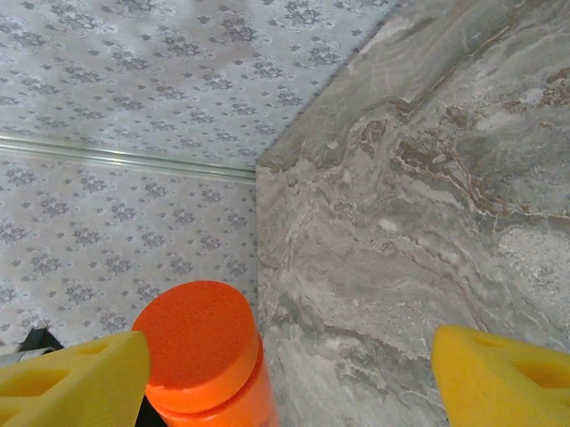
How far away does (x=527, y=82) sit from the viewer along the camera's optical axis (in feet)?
0.890

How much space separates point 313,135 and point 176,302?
1.604ft

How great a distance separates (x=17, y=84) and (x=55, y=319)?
425 mm

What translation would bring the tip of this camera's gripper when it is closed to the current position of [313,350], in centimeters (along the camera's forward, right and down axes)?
(44.4, 4.2, 17.7)

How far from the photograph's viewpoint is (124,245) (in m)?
0.746

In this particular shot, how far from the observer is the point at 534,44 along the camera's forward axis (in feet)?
0.880

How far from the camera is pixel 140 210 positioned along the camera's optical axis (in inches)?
30.62

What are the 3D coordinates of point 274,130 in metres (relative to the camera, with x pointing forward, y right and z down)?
(0.715, -0.024, -0.172)

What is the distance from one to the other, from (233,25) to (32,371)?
47.1 cm

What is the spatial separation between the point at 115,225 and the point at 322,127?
1.623ft

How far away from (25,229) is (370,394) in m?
0.695

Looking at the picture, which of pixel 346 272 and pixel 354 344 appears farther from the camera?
pixel 346 272

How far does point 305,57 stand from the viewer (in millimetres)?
513

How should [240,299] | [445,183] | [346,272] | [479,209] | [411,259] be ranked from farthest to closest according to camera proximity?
[346,272], [411,259], [445,183], [479,209], [240,299]

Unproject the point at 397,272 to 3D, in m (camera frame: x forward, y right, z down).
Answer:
(0.385, 0.124, 0.065)

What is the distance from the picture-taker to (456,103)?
0.331 m

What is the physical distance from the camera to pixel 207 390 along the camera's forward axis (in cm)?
12.4

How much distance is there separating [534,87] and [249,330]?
0.929 ft

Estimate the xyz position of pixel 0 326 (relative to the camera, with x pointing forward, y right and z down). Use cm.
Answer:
(62.4, -51.8, 20.5)

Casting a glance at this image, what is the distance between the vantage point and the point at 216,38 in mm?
471

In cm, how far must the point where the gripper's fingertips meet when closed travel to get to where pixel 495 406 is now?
4.8

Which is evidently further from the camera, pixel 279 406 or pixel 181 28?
pixel 279 406

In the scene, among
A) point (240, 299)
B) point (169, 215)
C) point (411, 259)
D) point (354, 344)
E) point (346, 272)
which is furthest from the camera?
point (169, 215)

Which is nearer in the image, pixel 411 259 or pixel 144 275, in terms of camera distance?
pixel 411 259

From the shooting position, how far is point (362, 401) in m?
0.422

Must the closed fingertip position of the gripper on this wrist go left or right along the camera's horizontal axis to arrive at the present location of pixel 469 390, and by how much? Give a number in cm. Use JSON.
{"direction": "right", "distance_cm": 4.0}

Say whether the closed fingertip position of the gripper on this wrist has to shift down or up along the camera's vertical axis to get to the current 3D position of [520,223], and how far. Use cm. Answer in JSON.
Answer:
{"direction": "up", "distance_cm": 2.8}
